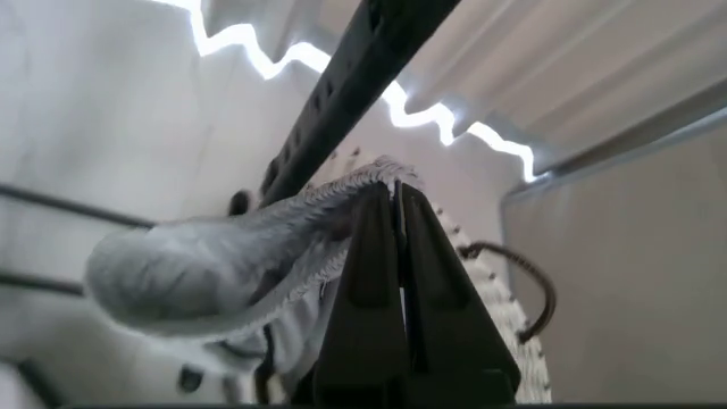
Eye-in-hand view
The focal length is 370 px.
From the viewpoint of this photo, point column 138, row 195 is 0.757 m away.
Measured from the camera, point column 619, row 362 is 0.838 m away.
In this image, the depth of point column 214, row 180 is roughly 0.850 m.
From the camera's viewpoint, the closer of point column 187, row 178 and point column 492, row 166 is point column 187, row 178.
